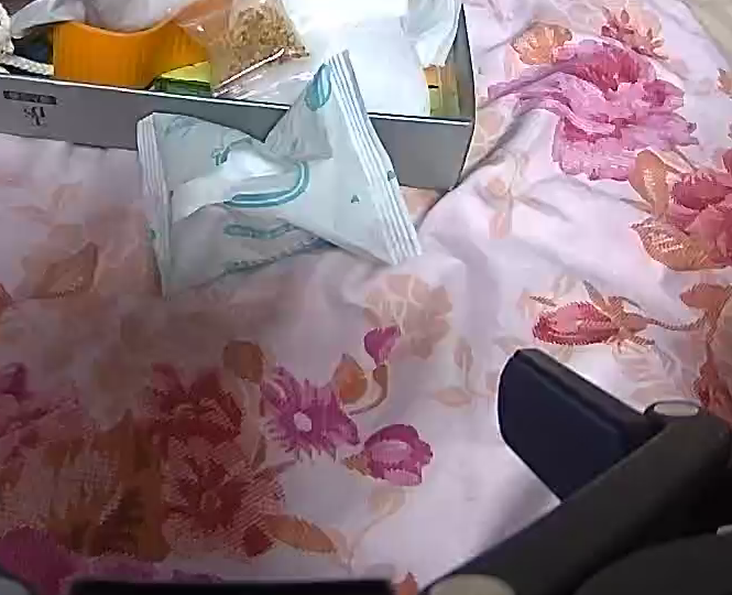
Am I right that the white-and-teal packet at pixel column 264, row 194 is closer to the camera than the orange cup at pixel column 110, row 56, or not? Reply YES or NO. YES
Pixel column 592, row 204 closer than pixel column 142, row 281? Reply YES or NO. NO
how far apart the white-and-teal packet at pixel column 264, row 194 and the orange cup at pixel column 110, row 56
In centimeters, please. roughly 10.8 cm
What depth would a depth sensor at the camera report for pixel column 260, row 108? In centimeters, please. roughly 29.8 cm
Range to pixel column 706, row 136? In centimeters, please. roughly 39.3 cm
